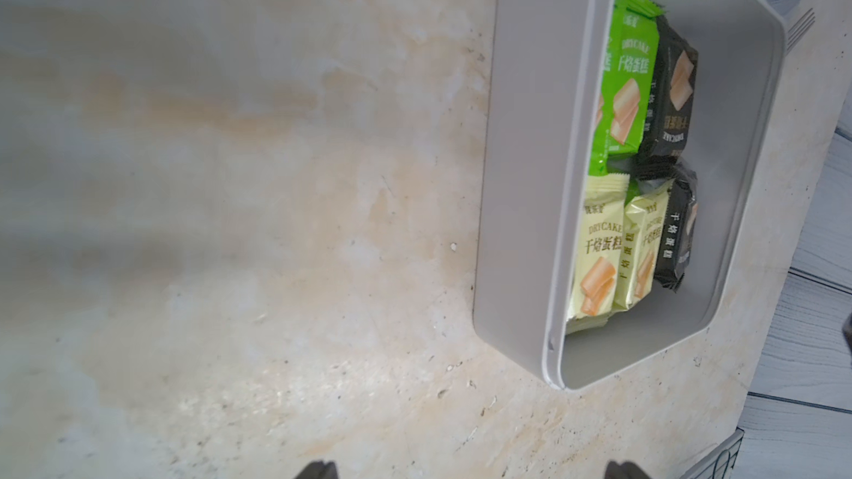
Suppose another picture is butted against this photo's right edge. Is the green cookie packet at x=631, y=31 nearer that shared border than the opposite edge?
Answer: Yes.
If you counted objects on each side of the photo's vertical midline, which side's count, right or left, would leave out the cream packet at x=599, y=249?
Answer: Left.
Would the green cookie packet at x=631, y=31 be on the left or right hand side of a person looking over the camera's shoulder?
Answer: Right.
